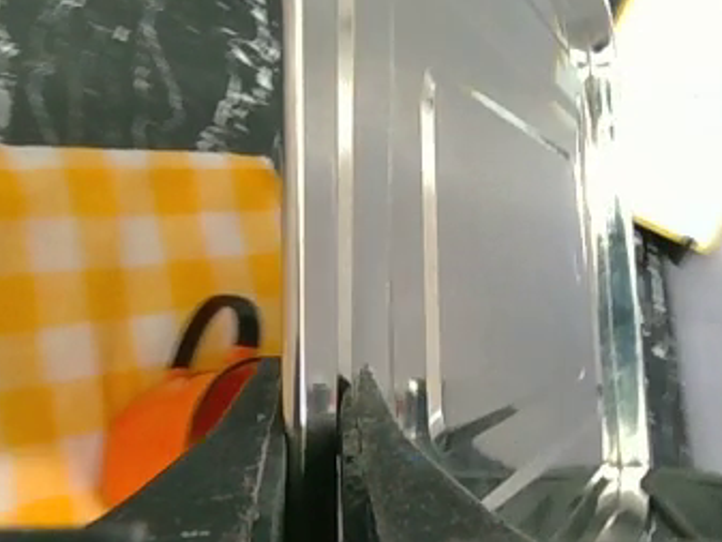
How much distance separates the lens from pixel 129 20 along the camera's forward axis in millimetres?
463

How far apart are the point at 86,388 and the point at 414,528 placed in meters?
0.34

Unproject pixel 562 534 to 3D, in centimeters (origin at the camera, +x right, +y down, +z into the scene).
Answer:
(7.3, 9.5, 30.5)

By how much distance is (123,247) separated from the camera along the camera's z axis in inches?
16.67

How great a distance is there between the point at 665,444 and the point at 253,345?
476mm

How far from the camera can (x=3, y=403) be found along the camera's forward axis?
367 millimetres

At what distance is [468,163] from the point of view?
0.23 metres

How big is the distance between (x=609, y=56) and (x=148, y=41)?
0.25 m

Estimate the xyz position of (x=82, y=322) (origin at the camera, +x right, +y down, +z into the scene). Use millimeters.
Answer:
(-135, 25, 401)

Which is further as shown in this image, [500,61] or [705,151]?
[705,151]

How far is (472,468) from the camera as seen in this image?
224 millimetres

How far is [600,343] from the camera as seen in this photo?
383mm

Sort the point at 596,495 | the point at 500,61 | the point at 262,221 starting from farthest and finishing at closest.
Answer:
the point at 262,221, the point at 596,495, the point at 500,61

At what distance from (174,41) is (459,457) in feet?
1.15

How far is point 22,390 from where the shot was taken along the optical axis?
374 mm

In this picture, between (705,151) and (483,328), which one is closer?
(483,328)

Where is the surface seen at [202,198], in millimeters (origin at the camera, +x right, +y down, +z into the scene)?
(-88, -40, 463)

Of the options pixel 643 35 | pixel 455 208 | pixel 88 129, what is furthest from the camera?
pixel 643 35

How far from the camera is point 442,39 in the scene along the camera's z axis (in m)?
0.21

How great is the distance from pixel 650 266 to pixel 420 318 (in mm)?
696

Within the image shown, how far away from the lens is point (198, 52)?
19.39 inches

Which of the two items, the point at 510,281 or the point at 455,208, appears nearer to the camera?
the point at 455,208

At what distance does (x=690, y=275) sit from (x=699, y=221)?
80 mm
